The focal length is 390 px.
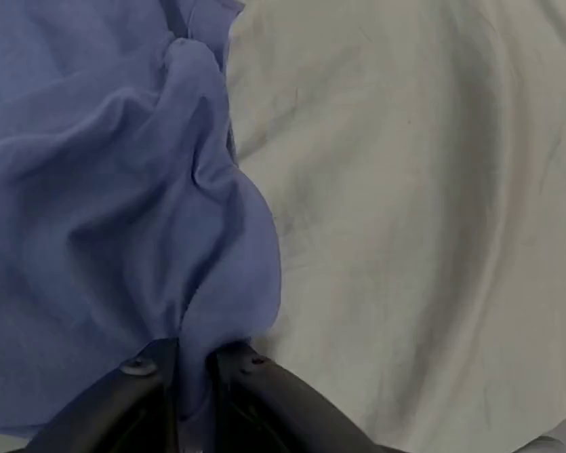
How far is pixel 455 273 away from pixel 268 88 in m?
0.11

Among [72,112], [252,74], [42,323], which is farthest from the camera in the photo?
[252,74]

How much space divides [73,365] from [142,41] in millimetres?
144

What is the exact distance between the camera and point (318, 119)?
155 millimetres

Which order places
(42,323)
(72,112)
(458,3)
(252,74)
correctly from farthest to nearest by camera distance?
(458,3)
(252,74)
(72,112)
(42,323)

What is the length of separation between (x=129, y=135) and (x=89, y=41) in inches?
2.68

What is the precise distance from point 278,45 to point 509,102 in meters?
0.12

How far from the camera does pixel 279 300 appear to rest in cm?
12.8

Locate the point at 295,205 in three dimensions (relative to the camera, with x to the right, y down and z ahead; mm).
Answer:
(5, -7, 140)

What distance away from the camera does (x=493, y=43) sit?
18.8 cm

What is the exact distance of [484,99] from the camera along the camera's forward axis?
0.17m

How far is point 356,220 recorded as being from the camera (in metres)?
0.14

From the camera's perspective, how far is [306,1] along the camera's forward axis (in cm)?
18.1

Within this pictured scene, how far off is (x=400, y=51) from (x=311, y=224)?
0.10 meters

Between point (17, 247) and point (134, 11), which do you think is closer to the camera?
point (17, 247)

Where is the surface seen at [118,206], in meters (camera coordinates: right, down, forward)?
(-0.058, -0.006, 0.127)

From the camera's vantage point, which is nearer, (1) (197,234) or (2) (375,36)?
(1) (197,234)

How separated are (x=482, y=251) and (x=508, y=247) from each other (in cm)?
1.4

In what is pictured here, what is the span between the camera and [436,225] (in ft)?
0.47

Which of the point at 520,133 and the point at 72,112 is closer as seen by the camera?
the point at 72,112

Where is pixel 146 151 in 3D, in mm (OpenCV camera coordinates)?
(-51, -28, 135)

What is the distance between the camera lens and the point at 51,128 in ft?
0.44

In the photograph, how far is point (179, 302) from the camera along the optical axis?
12.4cm
